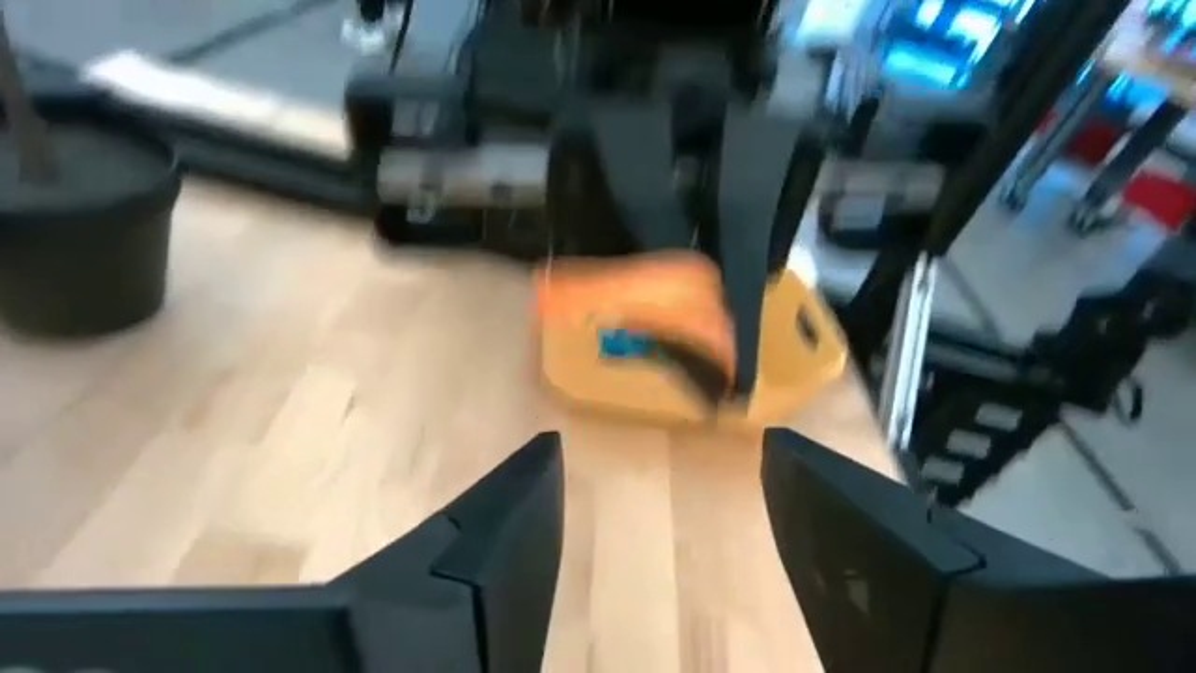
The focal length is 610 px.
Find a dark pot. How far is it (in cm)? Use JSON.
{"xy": [85, 225], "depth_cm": 28.7}
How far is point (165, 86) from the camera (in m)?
0.561
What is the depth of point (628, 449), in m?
0.394
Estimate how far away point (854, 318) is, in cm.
55.6
